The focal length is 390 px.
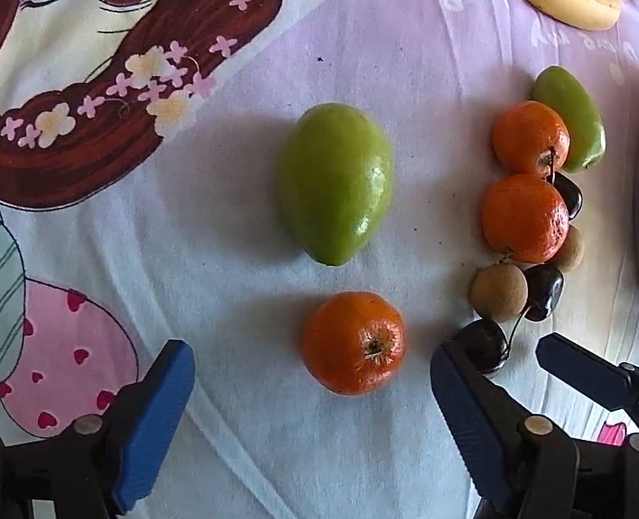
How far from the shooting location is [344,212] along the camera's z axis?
12.1 cm

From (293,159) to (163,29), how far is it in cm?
7.9

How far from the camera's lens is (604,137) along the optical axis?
15.9 cm

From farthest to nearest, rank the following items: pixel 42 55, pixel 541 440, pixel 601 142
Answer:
1. pixel 601 142
2. pixel 42 55
3. pixel 541 440

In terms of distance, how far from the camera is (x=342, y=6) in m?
0.144

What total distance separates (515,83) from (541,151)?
50mm

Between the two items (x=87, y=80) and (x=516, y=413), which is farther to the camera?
(x=87, y=80)

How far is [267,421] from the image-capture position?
0.143m

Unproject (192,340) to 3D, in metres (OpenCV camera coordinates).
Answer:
(-0.046, 0.030, 0.134)

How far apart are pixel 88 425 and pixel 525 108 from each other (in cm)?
19.4

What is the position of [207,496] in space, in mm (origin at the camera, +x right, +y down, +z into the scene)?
(-46, 99, 136)

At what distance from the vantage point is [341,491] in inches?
6.00

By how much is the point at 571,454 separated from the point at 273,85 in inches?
5.90

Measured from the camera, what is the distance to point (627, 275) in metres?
0.205

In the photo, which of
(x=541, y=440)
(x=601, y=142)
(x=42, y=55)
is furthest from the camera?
(x=601, y=142)

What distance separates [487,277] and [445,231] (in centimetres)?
2.7

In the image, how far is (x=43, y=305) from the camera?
0.387 feet

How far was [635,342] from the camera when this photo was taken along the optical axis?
0.212m

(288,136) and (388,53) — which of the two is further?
(388,53)

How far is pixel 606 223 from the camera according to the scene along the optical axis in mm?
196

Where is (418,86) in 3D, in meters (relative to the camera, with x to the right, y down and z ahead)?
(0.044, -0.075, 0.155)

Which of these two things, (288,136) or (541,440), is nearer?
(541,440)

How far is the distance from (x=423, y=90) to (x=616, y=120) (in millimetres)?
165
